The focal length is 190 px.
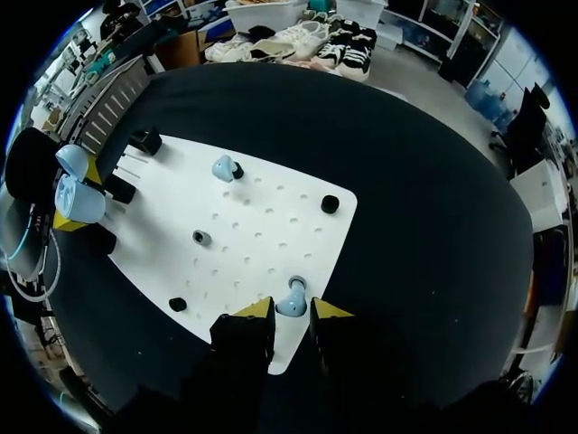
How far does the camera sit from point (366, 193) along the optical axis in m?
0.152

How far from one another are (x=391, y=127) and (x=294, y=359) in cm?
24.3

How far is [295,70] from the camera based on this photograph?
19.4cm

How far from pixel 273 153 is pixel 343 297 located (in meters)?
0.136

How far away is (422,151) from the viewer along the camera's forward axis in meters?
0.160

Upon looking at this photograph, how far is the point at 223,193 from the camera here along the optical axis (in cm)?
14.9

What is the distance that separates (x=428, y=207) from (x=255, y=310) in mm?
169

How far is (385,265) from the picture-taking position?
13.9 centimetres

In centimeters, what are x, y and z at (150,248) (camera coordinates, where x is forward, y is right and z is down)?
(14.2, -13.4, 2.0)

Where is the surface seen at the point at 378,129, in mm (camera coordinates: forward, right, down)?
(166, 90, -102)

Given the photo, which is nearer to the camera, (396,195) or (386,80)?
(396,195)

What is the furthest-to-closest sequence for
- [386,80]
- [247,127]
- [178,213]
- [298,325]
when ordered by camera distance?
[386,80]
[247,127]
[178,213]
[298,325]

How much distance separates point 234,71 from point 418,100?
176.0 centimetres

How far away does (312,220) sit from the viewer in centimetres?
14.1

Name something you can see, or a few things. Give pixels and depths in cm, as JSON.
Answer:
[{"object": "light blue earbud", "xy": [291, 305], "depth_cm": 9.3}]

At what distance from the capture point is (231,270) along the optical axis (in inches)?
5.32

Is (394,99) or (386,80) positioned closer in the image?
(394,99)

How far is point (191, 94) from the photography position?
0.196m
